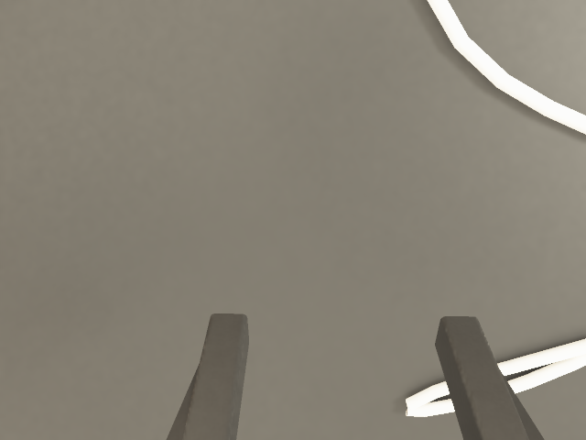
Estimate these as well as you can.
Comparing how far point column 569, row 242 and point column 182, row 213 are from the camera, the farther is point column 182, row 213.
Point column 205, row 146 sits 22.5 centimetres from the camera.
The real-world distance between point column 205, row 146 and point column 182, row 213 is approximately 3.7 centimetres.
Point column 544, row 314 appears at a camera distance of 21.5 centimetres.
